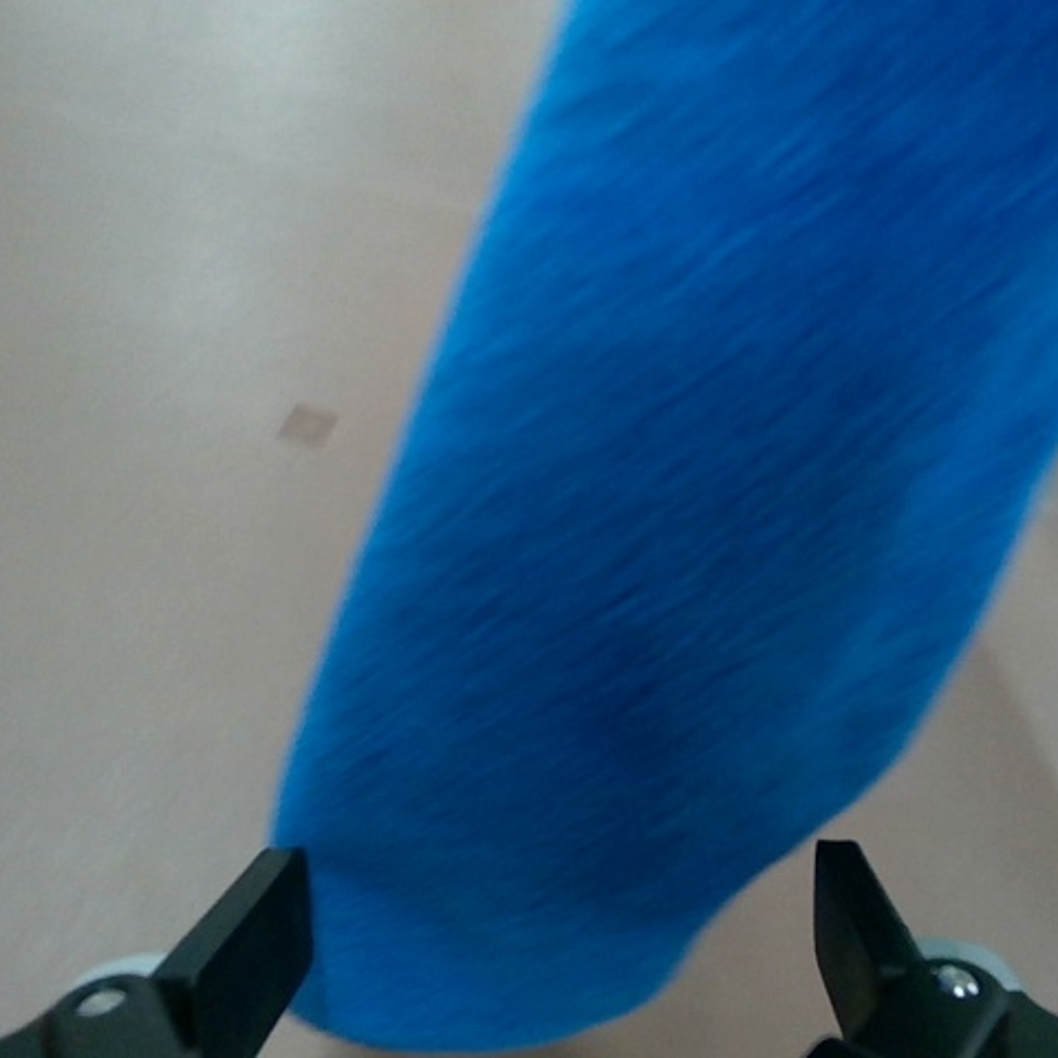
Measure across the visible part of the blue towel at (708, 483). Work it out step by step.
True size: about 9.1 cm
Edge pixels: (432, 366), (984, 601)
Size in the image = sqrt((984 - 432)^2 + (601 - 366)^2) = 600 px
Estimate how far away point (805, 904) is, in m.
0.371
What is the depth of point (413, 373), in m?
0.521
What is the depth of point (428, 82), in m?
0.826
